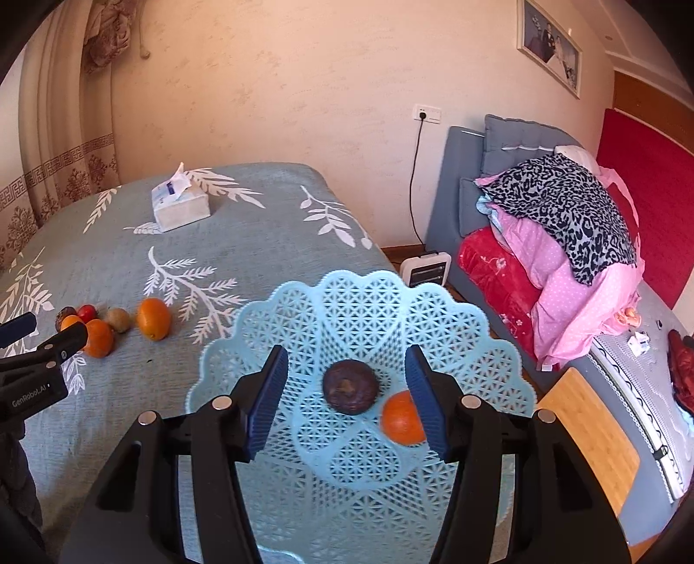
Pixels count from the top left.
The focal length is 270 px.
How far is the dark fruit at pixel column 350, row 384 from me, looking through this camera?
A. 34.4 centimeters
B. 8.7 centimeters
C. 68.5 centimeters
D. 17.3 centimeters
D. 17.3 centimeters

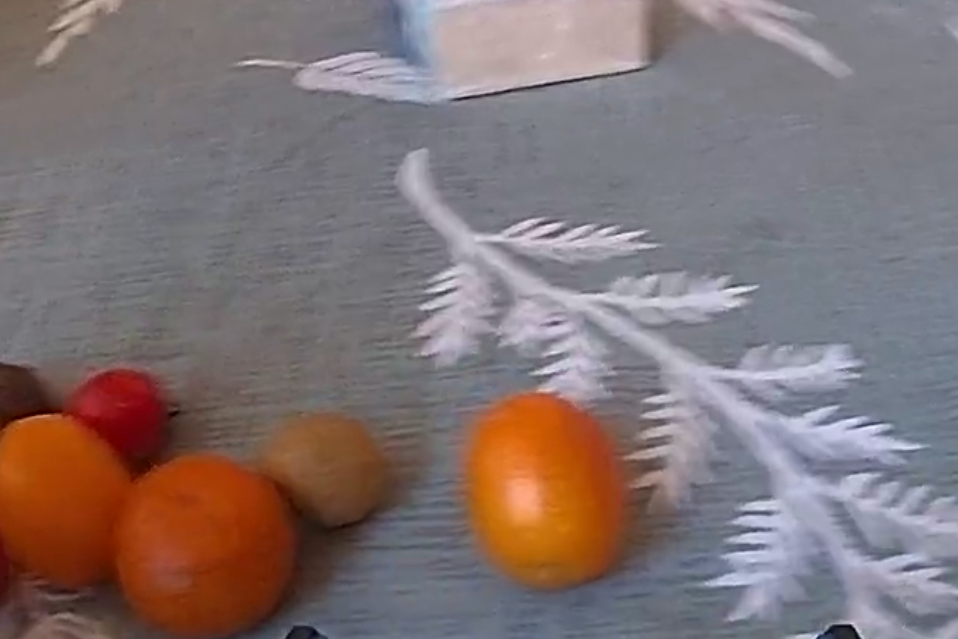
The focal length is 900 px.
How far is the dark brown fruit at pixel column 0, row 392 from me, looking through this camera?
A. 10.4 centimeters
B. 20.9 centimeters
B. 20.9 centimeters

